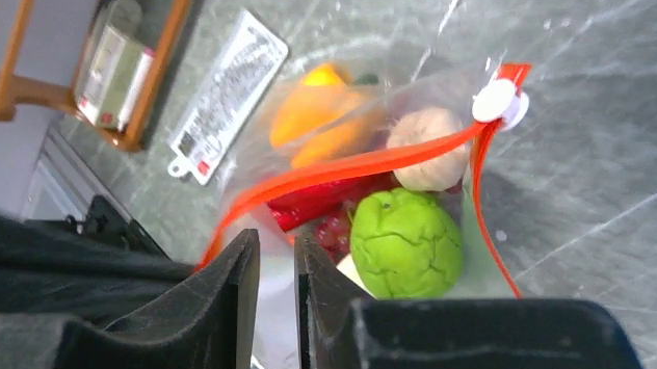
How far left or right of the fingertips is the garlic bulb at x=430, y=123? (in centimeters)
It's 8.1cm right.
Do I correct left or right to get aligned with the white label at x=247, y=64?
Going by the photo, left.
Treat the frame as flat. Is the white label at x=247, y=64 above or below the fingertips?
The white label at x=247, y=64 appears above the fingertips in the frame.
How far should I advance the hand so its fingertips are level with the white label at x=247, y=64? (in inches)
That'd be 12.1in.
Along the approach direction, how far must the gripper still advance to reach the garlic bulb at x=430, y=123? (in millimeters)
Looks like 105mm.
